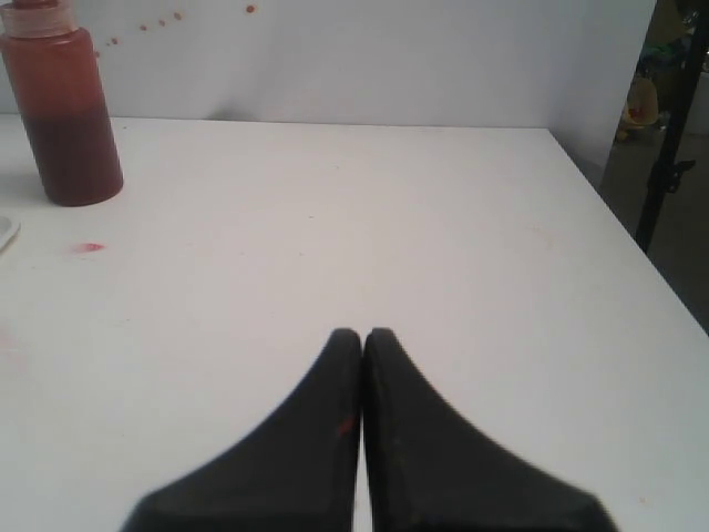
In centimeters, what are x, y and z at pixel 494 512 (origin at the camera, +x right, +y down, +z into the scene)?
(1.3, 2.5, 5.2)

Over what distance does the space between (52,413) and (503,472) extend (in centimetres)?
32.4

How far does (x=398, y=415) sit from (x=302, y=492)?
1.03 inches

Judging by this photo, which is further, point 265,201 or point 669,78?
point 669,78

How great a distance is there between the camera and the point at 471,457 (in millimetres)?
68

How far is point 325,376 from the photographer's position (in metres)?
0.094

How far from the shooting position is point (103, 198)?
1.706 feet

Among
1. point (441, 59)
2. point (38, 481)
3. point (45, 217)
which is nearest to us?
point (38, 481)

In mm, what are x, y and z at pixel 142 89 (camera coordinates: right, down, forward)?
(-260, -189, 676)

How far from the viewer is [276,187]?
556mm

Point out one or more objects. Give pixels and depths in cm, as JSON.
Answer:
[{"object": "bottle", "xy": [64, 111], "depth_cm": 47.1}]

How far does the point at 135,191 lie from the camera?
1.772 ft

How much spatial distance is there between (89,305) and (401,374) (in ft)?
1.187

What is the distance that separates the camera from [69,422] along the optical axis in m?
0.311

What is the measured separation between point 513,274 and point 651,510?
20.0cm

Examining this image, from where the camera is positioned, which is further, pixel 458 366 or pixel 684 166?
pixel 684 166

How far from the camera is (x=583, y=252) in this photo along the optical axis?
1.567 feet

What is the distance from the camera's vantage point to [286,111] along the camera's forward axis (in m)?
0.697
